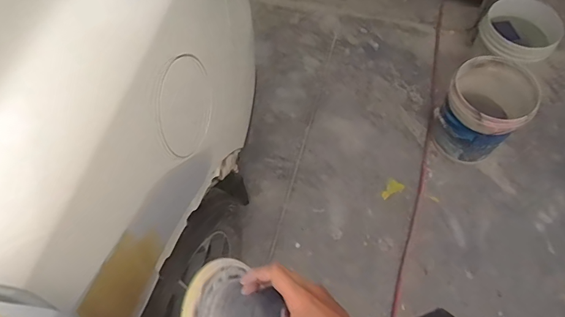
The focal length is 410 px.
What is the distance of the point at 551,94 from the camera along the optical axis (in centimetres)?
199.2

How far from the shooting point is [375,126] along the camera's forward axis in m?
1.922

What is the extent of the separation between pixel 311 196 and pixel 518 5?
4.120 ft

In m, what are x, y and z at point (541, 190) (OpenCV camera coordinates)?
(1.085, 0.132, 1.722)

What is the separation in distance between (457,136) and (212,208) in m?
1.097

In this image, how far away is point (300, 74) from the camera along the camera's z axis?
207.7 centimetres

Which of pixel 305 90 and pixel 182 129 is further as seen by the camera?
pixel 305 90

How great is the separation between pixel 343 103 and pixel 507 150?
756mm

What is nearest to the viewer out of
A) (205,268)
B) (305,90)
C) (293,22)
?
(205,268)

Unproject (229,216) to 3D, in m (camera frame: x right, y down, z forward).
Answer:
(-0.155, 0.171, 1.200)

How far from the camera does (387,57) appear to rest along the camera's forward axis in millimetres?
2173

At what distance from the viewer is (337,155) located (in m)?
1.845

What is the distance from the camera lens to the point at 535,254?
5.258ft

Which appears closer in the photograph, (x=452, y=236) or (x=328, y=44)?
(x=452, y=236)

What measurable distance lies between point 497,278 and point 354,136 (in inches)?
31.80

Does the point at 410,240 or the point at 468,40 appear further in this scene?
the point at 468,40

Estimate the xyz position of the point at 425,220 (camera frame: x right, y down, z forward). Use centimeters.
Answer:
(57.9, 24.9, 166.3)

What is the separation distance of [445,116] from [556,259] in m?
0.690

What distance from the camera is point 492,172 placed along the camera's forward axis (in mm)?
1791

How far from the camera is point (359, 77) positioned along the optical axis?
2097 millimetres

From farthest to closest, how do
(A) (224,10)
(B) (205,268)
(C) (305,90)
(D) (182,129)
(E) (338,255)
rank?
(C) (305,90), (E) (338,255), (A) (224,10), (D) (182,129), (B) (205,268)

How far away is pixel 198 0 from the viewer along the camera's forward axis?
0.746m

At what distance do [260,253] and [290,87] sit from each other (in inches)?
32.80
